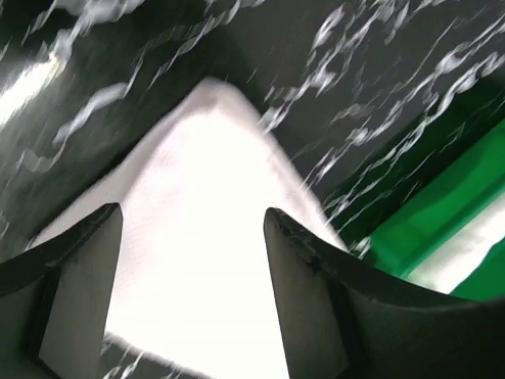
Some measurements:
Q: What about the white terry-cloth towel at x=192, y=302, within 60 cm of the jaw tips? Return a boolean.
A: true
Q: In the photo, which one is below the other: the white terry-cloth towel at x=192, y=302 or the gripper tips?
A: the white terry-cloth towel at x=192, y=302
